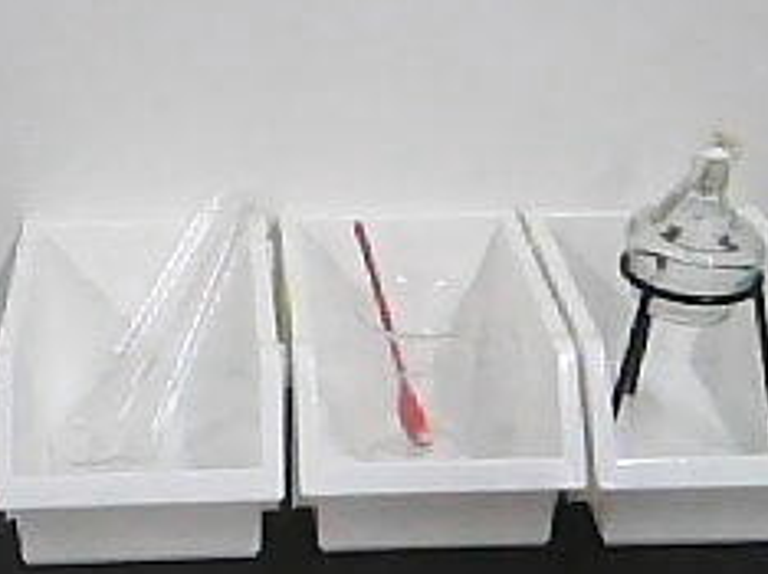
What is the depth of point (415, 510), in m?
0.88
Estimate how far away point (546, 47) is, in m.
0.99
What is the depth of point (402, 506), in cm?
87.2
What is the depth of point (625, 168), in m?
1.03
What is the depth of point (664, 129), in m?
1.02
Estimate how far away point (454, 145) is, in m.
1.02
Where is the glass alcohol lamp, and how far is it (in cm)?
(697, 234), 91.7 cm
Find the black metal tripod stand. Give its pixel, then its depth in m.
(631, 362), 1.051 m
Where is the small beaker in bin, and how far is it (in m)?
(418, 372), 0.997 m
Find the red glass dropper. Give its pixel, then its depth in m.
(411, 405), 0.984 m
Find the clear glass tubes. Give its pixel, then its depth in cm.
(152, 319), 103.4 cm
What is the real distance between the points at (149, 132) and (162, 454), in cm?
20.0
